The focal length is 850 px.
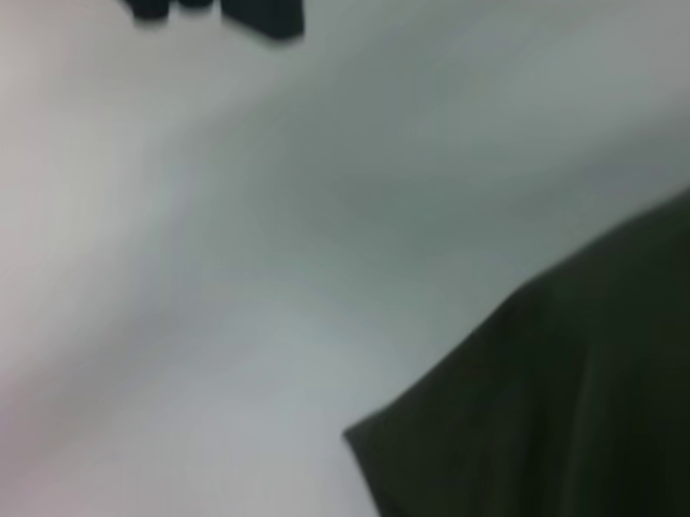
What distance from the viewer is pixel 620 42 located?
1.268 ft

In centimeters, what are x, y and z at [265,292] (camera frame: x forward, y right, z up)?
(37.9, -3.5, -1.5)

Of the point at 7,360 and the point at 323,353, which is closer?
the point at 323,353

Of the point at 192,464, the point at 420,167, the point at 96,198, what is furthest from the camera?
the point at 96,198

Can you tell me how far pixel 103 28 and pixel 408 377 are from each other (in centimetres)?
35.1

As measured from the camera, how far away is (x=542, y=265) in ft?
1.088

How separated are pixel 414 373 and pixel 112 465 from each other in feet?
0.421

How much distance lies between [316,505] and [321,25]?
0.282m

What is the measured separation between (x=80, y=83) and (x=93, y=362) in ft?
0.695

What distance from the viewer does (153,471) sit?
34.4 centimetres

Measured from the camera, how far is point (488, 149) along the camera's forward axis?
37.8cm

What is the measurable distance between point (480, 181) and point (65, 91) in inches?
11.31

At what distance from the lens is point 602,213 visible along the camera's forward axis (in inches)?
13.21

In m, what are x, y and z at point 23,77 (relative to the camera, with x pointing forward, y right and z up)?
(0.552, -0.203, 0.115)

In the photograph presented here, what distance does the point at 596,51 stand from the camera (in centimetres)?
38.9

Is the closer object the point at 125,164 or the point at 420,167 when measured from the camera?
the point at 420,167

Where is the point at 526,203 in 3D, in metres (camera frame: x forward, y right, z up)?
(0.351, 0.076, 0.023)

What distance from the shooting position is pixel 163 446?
34.9 centimetres

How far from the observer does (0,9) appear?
0.618 metres

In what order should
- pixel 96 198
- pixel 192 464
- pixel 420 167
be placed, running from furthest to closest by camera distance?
pixel 96 198 → pixel 420 167 → pixel 192 464

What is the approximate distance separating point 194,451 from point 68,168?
0.684ft

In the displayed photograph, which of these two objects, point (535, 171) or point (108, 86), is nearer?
point (535, 171)

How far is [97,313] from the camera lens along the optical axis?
0.406m
